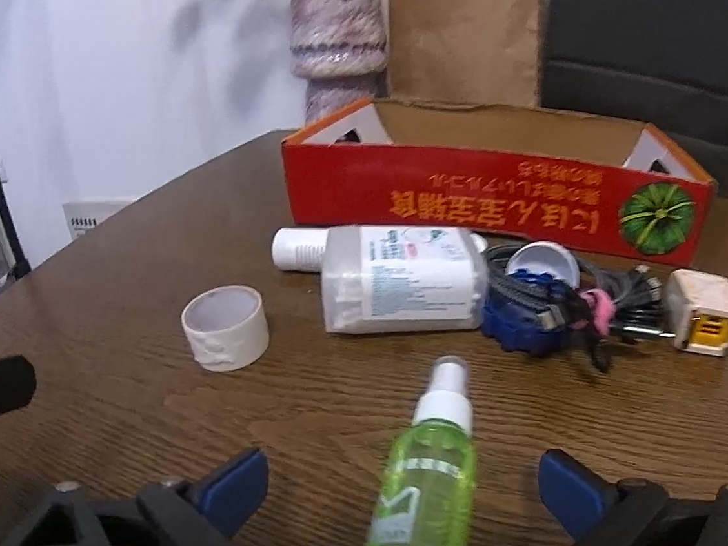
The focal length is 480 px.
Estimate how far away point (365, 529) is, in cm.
16.5
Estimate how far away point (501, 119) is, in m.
0.49
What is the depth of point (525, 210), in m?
0.33
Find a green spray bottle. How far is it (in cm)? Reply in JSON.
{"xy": [428, 495], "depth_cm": 14.2}
